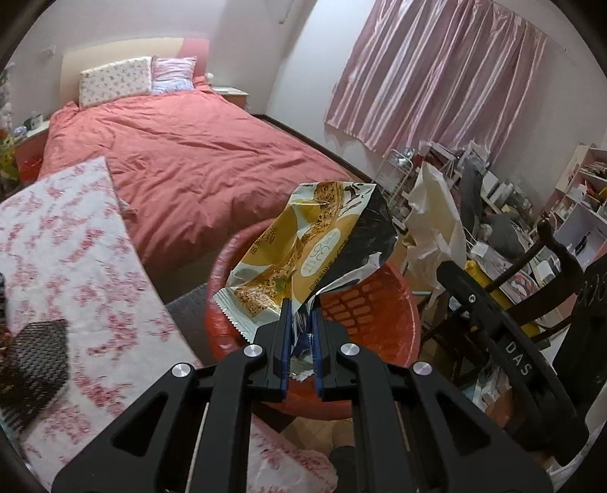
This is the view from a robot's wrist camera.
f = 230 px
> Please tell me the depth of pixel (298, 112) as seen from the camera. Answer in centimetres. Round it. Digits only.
259
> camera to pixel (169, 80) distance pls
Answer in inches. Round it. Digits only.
56
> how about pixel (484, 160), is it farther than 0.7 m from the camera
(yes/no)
Yes
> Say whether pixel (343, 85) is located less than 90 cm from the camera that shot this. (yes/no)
No
